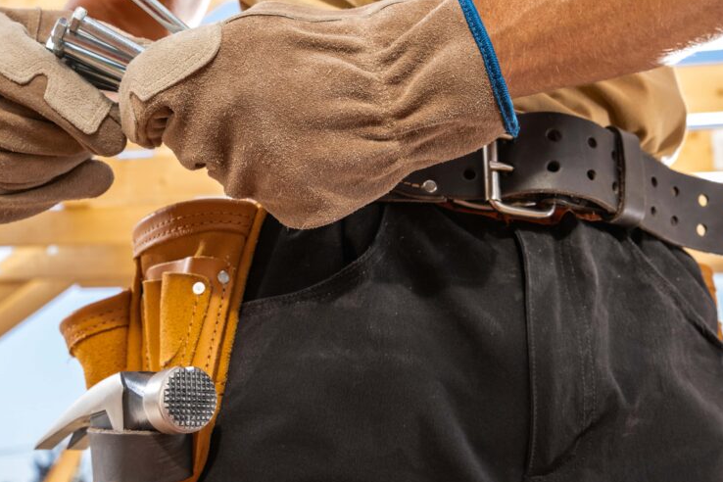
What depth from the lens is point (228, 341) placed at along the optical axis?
0.82m

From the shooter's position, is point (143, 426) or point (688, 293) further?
point (688, 293)

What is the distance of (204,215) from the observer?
86 cm

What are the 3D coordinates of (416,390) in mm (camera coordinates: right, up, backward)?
(45, -120, -774)

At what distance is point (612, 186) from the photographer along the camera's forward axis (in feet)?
2.77

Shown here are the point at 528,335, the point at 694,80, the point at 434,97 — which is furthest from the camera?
the point at 694,80

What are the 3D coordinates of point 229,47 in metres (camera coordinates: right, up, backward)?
(-0.09, 0.13, -0.66)

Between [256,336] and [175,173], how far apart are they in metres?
3.86

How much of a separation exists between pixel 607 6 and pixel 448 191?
197 mm

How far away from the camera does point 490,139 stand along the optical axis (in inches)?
27.3

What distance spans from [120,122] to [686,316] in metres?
0.53

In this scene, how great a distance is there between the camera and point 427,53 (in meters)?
0.65

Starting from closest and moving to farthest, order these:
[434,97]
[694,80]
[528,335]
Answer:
[434,97] < [528,335] < [694,80]

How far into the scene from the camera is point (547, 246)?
32.4 inches

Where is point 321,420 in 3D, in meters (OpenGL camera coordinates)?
(-0.03, -0.14, -0.78)

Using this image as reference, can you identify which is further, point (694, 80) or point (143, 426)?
point (694, 80)

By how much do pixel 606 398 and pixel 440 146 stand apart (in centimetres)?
26

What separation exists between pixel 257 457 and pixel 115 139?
279mm

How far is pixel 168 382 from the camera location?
0.73 m

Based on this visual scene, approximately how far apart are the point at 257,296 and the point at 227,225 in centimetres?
7

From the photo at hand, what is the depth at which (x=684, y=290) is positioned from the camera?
35.7 inches

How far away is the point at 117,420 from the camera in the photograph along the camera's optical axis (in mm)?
786
